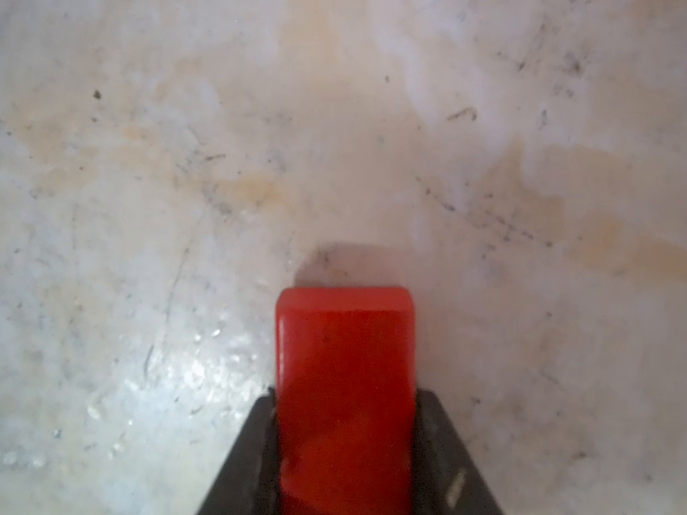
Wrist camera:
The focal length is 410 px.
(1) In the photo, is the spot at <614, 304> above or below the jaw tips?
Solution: above
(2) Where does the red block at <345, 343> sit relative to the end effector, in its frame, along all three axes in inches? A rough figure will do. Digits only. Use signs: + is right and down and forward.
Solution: [0, -1, 0]
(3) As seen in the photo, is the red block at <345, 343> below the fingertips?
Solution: no
